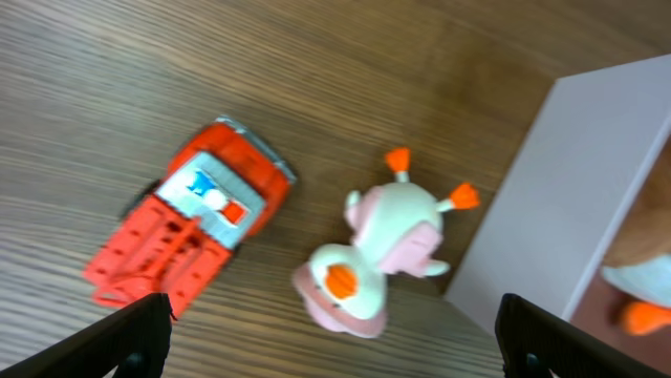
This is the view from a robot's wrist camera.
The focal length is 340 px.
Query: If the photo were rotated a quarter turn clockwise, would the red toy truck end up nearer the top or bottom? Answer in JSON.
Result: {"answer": "top"}
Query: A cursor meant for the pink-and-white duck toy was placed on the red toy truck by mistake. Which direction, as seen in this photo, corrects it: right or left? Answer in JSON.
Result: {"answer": "right"}
